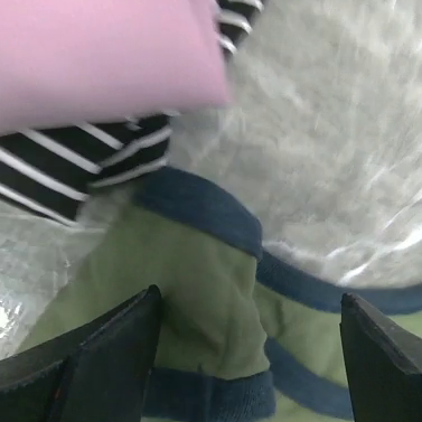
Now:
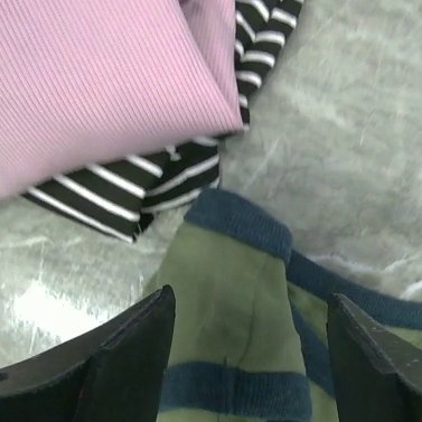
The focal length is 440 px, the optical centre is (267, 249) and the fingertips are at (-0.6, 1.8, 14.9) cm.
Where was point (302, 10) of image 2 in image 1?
out of view
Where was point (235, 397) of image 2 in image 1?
[212, 407]
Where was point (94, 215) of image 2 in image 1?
[19, 188]
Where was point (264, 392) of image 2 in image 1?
[242, 398]
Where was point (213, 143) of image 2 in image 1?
[173, 113]
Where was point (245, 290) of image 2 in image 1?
[220, 291]
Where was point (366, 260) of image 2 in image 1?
[310, 247]
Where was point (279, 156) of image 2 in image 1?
[233, 131]
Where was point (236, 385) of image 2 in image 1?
[214, 394]
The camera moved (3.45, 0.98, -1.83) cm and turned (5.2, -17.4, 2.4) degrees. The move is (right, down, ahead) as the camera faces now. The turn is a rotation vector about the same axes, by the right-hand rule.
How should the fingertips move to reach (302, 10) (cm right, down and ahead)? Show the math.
In image 1: out of view, so can't triangulate
Estimated depth ≈ 19.3 cm
Right of the camera = (x − centre x) × depth / focal length = (302 − 267) × 19.3 / 440 = 1.5 cm
Down from the camera = (y − centre y) × depth / focal length = (10 − 249) × 19.3 / 440 = -10.5 cm
From the fingertips = (right, down, depth) − fingertips = (1.5, -10.5, 19.3) − (-0.6, 1.8, 14.9) = (2.1, -12.3, 4.4) cm
Between the fingers? no
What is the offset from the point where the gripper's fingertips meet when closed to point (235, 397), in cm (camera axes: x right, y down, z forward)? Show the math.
In image 1: (212, 407)
Lens distortion: small
Without the rotation = (212, 407) rotated by (-5.2, 17.4, -2.4) degrees = (355, 455)
Shift in x = 355 − 235 = 120 px
Pixels from centre = 355 − 267 = 88 px
Depth = (focal length × move right − pixels from centre × move ahead) / shift = (440 × 3.45 − 88 × (-1.83)) / 120 = (1518 − (-161.04)) / 120 = 1679.04 / 120 = 14.0 cm
Right of the camera = (x − centre x) × depth / focal length = (235 − 267) × 14.0 / 440 = -1.0 cm
Down from the camera = (y − centre y) × depth / focal length = (397 − 249) × 14.0 / 440 = 4.7 cm
From the fingertips = (right, down, depth) − fingertips = (-1.0, 4.7, 14.0) − (-0.6, 1.8, 14.9) = (-0.4, 2.9, -0.9) cm
Between the fingers? maybe
